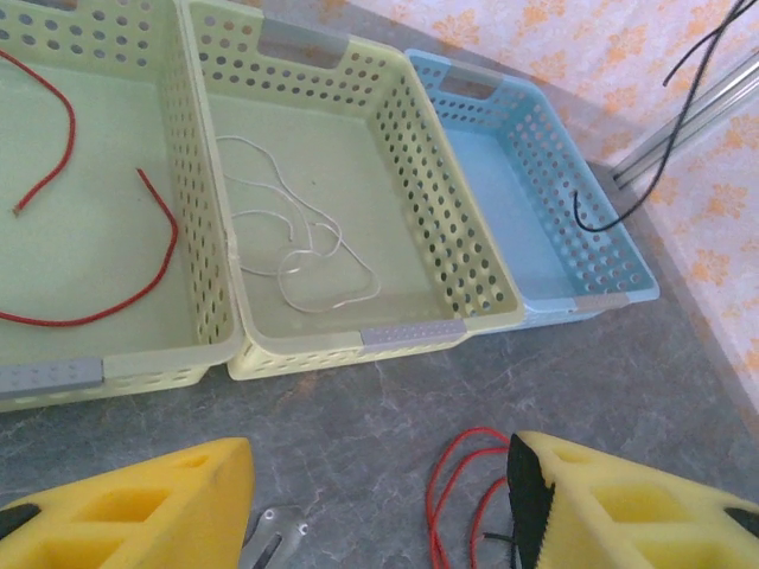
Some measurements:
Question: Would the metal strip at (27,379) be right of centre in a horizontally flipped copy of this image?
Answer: yes

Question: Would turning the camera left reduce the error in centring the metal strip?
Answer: yes

